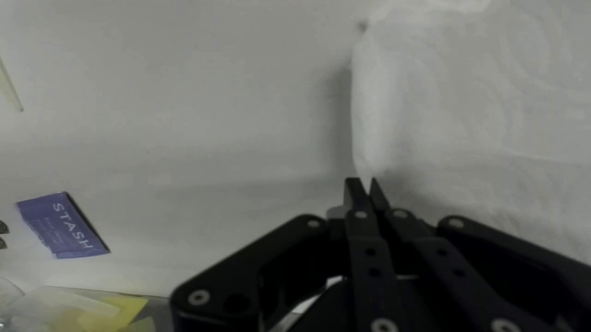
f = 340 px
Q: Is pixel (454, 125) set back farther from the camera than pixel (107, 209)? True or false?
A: False.
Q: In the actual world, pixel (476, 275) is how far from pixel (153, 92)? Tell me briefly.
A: Somewhere around 18 cm.
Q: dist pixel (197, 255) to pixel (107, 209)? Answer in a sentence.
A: It comes to 8 cm.
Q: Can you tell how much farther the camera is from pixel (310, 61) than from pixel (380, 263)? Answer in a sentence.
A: The gap is 7 cm.
